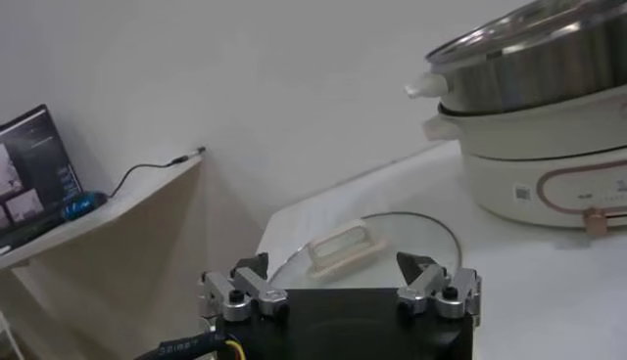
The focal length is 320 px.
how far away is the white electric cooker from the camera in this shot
11.6 inches

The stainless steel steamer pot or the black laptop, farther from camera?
The black laptop

